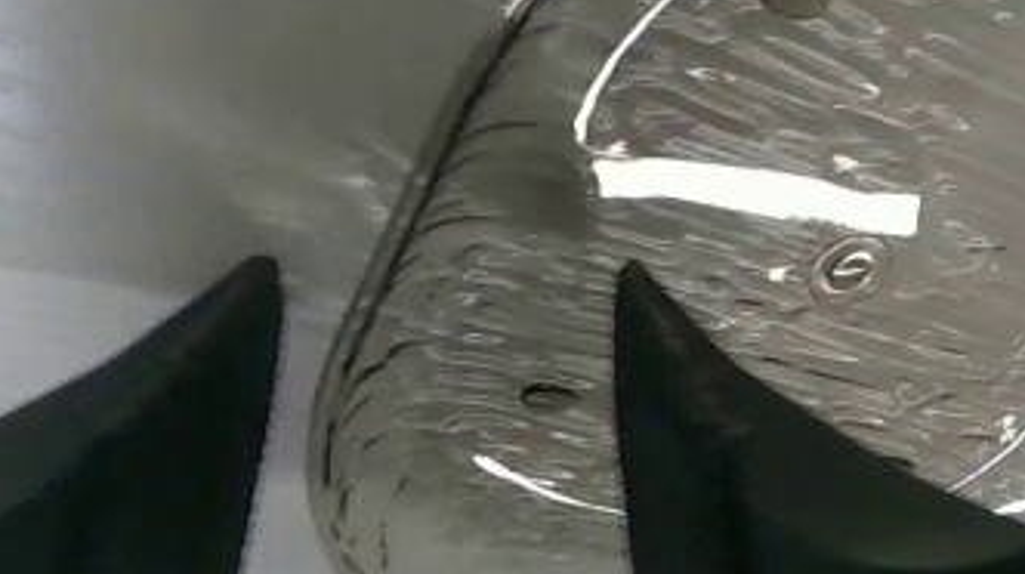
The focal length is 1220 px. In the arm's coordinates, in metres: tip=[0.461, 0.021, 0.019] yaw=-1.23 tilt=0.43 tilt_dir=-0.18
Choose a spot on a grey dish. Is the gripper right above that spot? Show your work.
Grey dish: at (952, 165)
Where the gripper would land: (438, 278)
Error right in the picture ≈ 0.065 m
Error up in the picture ≈ 0.011 m
Picture right, in the arm's axes = (cos(yaw), sin(yaw)) = (cos(-1.23), sin(-1.23)) = (0.334, -0.942)
Picture up, in the arm's axes = (-sin(yaw), cos(yaw)) = (0.942, 0.334)
Move = error right × picture right + error up × picture up = 0.065 × (0.334, -0.942) + 0.011 × (0.942, 0.334) = (0.032, -0.058) m
Goal = tip + move = (0.461, 0.021) + (0.032, -0.058) = (0.493, -0.037) m
Distance to move = √(0.032² + (-0.058)²) = 0.066 m
Lined up (within 0.02 m)? 0.066 ≥ 0.02, so no
